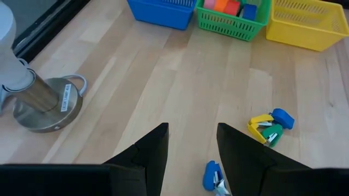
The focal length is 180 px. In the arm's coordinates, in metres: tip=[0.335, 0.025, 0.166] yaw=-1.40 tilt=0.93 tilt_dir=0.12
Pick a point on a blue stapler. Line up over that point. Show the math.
Blue stapler: pixel (211, 175)
Where the gripper would land: (176, 178)
Offset right in the image ≈ 0.048 m
Offset up in the image ≈ 0.002 m
Image right, in the arm's axes = (cos(yaw), sin(yaw)) = (cos(-1.40), sin(-1.40)) = (0.170, -0.985)
Image up, in the arm's axes = (-sin(yaw), cos(yaw)) = (0.985, 0.170)
Move = offset right × image right + offset up × image up = 0.048 × (0.170, -0.985) + 0.002 × (0.985, 0.170) = (0.010, -0.047) m
Target = tip + move = (0.335, 0.025) + (0.010, -0.047) = (0.345, -0.022) m
Length of the move = √(0.010² + (-0.047)²) = 0.048 m
Lined up already (within 0.02 m)? 0.048 ≥ 0.02, so no
